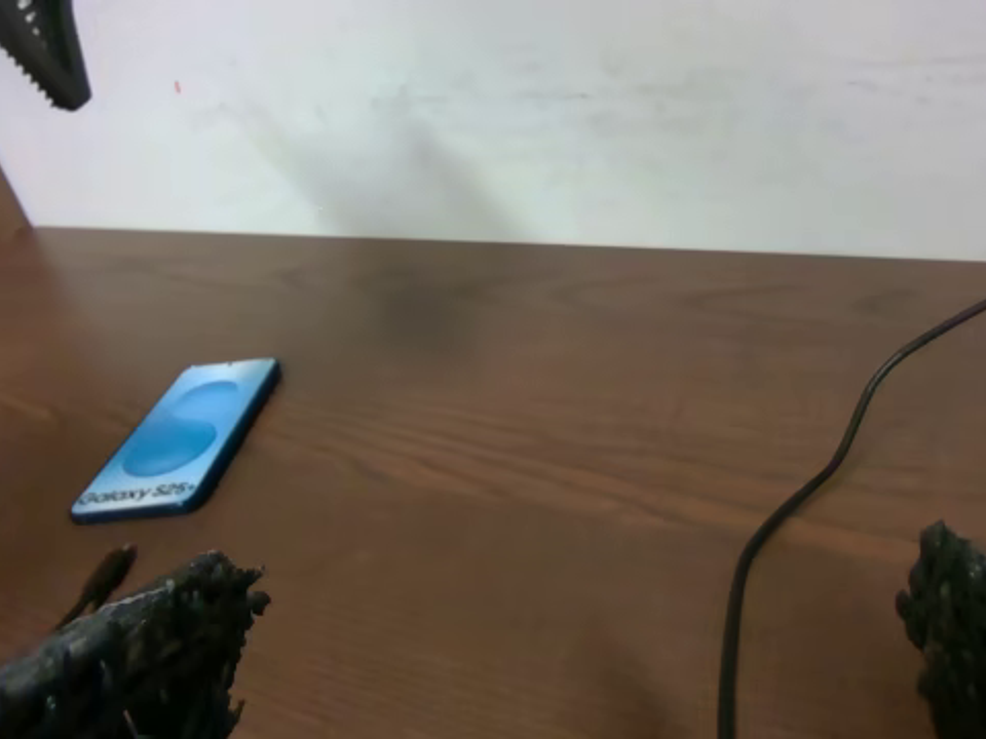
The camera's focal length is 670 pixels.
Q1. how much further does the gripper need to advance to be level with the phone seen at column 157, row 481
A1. 24.6 cm from the fingertips.

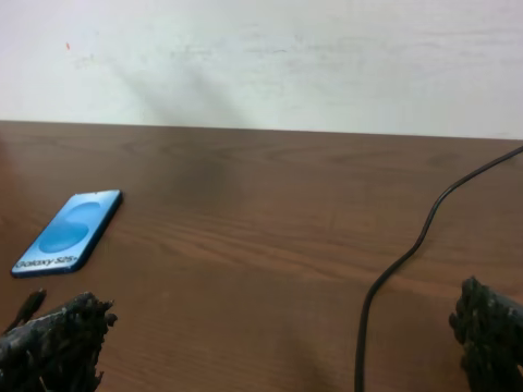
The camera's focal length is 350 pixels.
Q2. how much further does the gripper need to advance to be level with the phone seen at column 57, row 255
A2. 24.6 cm from the fingertips.

